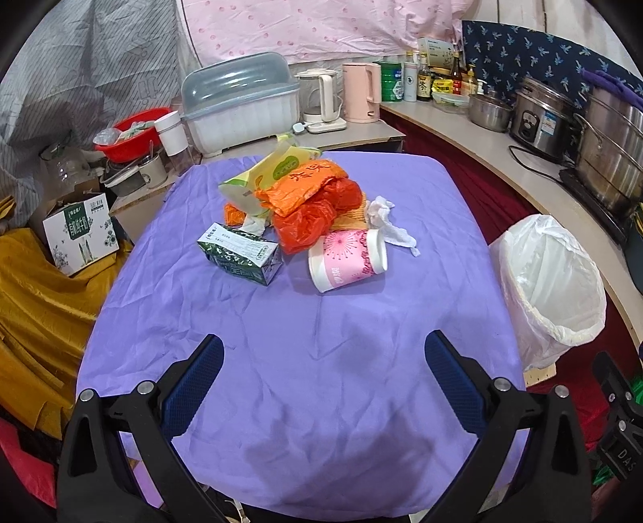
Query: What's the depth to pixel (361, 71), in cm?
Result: 67.7 centimeters
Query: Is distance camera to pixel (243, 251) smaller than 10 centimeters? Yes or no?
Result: no
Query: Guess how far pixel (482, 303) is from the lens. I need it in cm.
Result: 29.2 centimeters
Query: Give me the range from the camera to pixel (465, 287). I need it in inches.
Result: 12.2 inches
